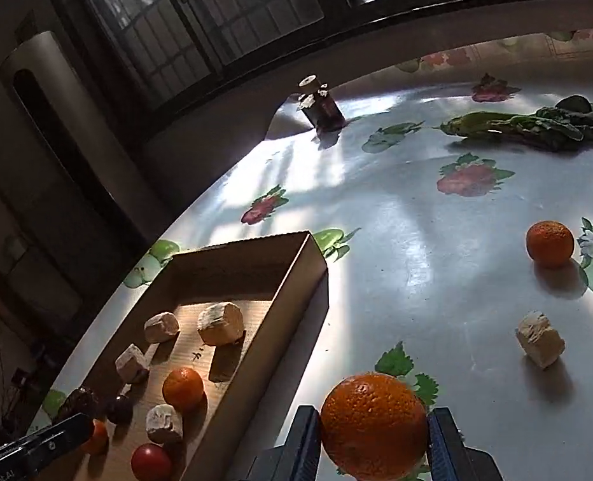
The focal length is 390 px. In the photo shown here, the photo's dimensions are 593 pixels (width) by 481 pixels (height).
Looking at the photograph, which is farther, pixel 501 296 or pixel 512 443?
pixel 501 296

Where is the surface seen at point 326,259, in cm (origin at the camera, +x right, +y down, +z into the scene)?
(2.6, 1.7, 34.3)

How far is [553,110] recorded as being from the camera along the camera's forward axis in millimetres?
324

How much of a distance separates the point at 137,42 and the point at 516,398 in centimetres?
234.8

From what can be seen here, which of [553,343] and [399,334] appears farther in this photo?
[399,334]

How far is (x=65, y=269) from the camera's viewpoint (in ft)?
5.94

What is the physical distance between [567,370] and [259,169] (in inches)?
22.35

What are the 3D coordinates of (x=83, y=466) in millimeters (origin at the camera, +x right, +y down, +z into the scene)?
(-216, 196, 287)

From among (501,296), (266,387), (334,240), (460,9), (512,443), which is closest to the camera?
(512,443)

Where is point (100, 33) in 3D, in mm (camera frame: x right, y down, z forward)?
(-1159, -1223, 1818)

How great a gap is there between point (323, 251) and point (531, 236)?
0.19 m

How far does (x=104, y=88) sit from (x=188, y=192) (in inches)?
31.80

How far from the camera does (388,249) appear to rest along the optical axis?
31.1cm

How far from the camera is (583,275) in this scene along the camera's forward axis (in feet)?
0.64

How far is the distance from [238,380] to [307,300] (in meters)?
0.09

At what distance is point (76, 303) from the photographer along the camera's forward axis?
1.85 m

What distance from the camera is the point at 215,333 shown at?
29.4 centimetres

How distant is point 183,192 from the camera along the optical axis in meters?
2.12

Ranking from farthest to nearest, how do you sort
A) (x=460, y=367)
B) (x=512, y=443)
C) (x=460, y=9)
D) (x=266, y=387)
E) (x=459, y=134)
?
(x=460, y=9), (x=459, y=134), (x=266, y=387), (x=460, y=367), (x=512, y=443)

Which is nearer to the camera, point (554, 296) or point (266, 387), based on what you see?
point (554, 296)

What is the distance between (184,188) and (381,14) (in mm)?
1344

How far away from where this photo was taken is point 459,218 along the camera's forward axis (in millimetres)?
299

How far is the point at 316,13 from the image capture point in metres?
1.40
